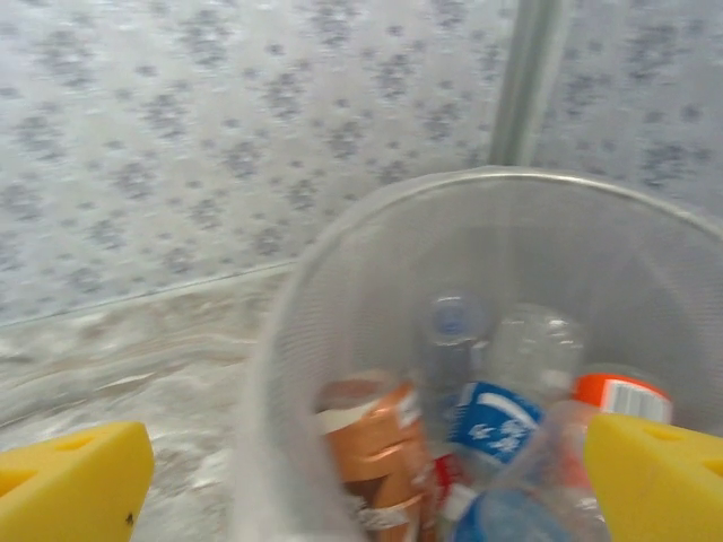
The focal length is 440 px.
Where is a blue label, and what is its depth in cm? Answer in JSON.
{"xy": [495, 420], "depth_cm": 28.3}
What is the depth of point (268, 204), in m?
0.538
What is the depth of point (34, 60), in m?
0.363
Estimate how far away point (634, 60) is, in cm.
34.8
